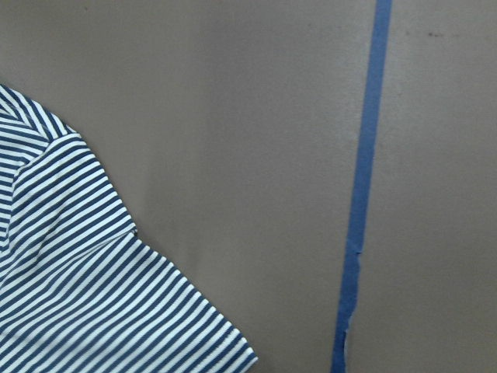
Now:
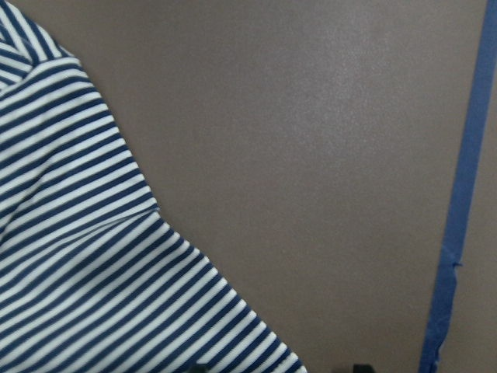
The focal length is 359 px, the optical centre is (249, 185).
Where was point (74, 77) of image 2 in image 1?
[76, 146]
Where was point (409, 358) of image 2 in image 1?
[325, 328]
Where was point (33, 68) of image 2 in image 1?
[49, 144]
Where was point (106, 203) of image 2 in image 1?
[101, 230]
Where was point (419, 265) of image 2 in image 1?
[329, 256]
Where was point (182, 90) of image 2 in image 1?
[148, 145]
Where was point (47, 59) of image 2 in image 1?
[58, 137]
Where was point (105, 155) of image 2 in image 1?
[99, 197]
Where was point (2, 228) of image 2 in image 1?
[36, 252]
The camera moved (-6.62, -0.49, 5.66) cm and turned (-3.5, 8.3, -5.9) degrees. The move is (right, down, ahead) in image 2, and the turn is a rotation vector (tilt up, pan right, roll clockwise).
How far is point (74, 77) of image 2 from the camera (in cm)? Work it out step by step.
Same point in image 1: (76, 146)
Lens distortion: small
Corrected for the turn = (76, 146) rotated by (3.5, -8.3, 5.9) degrees = (11, 97)
Shift in x = 11 - 74 = -63 px
Pixels from centre = 11 - 249 = -238 px
Depth = (focal length · move right - pixels from centre · move ahead) / shift = (359 · (-6.62) - (-238) · 5.66) / (-63) = (-2376.58 - (-1347.08)) / (-63) = -1029.5 / (-63) = 16.3 cm
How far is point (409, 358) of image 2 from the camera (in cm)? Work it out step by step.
Same point in image 1: (325, 328)
Lens distortion: small
Corrected for the turn = (325, 328) rotated by (3.5, -8.3, 5.9) degrees = (258, 305)
Shift in x = 258 - 409 = -151 px
Pixels from centre = 258 - 249 = 9 px
Depth = (focal length · move right - pixels from centre · move ahead) / shift = (359 · (-6.62) - 9 · 5.66) / (-151) = (-2376.58 - 50.94) / (-151) = -2427.52 / (-151) = 16.1 cm
